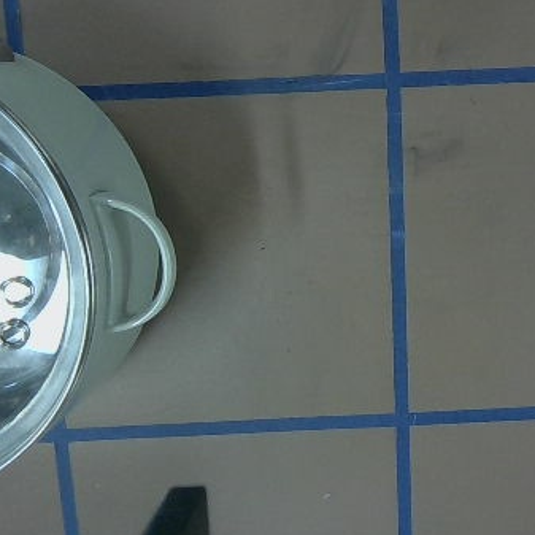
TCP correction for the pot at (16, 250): Left 0.225 meters; up 0.018 meters
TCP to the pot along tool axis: 0.282 meters
